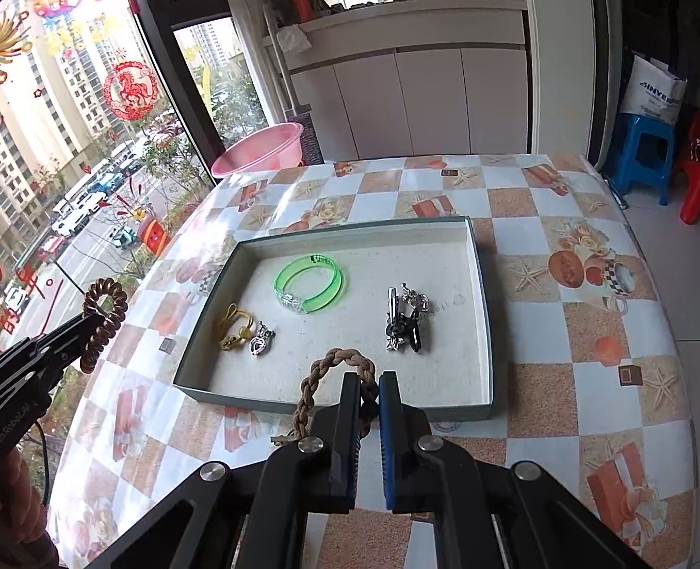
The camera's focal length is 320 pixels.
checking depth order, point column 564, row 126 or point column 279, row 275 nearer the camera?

Point column 279, row 275 is the nearer one.

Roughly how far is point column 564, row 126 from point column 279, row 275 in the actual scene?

That's roughly 53.8 in.

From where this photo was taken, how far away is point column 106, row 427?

Depth: 11.3 in.

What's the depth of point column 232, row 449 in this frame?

It's about 9.9 in away.

